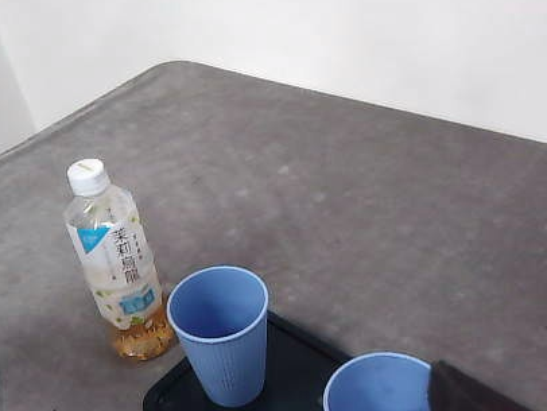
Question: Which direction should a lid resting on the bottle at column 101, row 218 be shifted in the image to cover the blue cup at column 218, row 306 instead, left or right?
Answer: Right.

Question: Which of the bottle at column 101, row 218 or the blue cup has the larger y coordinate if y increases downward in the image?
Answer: The blue cup.

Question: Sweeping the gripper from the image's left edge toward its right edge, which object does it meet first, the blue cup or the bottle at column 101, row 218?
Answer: The bottle.

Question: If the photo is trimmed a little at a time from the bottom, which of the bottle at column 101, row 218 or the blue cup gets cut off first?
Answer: The blue cup.

